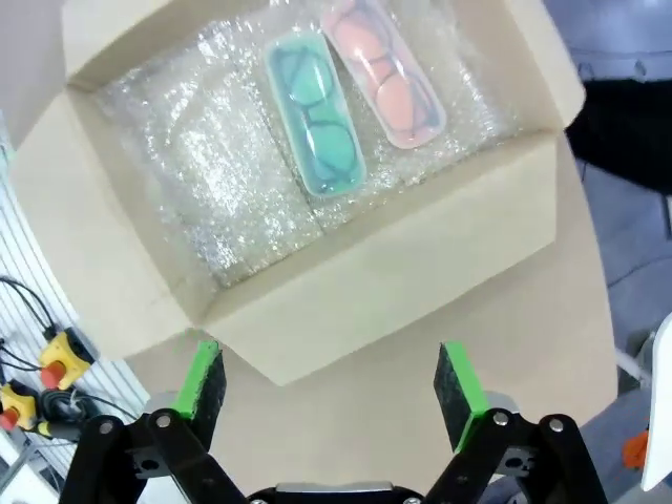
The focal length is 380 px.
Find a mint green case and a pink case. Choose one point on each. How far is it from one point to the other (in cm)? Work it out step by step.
Mint green case: pixel (299, 65), depth ≈ 33.3 cm
Pink case: pixel (397, 89), depth ≈ 33.8 cm
Offset in the image plane ≈ 9.7 cm
Depth offset = 33.8 − 33.3 = 0.5 cm
Distance = √(offset in the image plane² + depth offset²) = √(9.7² + 0.5²) = 9.7 cm
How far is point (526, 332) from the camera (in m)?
0.434
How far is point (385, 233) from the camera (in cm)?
30.0
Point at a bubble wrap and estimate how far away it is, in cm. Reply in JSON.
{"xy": [194, 112], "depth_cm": 34.5}
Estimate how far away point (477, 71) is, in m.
0.323
